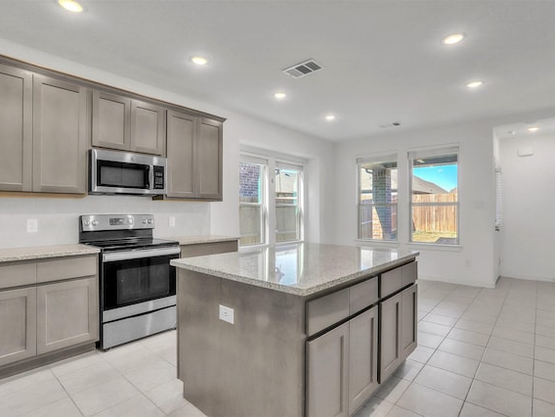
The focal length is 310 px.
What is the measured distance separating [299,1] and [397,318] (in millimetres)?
2295

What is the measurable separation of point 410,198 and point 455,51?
3.36 m

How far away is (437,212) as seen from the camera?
5.50 m

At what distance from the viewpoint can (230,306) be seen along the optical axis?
5.65 ft

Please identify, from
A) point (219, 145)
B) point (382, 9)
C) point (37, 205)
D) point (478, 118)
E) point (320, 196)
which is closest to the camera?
point (382, 9)

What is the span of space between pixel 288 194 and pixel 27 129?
13.6ft

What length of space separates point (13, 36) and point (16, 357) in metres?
2.54

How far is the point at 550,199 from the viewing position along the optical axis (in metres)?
5.32

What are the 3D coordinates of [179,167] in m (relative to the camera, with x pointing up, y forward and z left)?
(0.47, 3.63, 1.12)

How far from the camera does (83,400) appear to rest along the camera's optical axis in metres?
2.07

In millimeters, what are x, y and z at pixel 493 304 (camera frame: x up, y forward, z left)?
(-1251, 4003, -2815)

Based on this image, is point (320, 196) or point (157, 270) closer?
point (157, 270)

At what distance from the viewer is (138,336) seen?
2.95 meters

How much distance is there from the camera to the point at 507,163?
18.8 feet

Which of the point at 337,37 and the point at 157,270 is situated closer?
the point at 337,37

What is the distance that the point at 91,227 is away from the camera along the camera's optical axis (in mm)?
3134

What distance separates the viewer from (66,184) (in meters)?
2.81

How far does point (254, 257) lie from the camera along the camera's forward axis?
6.88 feet

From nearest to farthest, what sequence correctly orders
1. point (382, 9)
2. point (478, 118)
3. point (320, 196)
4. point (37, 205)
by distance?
point (382, 9), point (37, 205), point (478, 118), point (320, 196)

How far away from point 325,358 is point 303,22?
7.56 feet

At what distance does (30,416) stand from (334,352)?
73.8 inches

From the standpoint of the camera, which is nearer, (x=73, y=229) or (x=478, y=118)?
(x=73, y=229)

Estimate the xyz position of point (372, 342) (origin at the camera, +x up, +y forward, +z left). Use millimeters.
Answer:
(-816, 1904, -584)
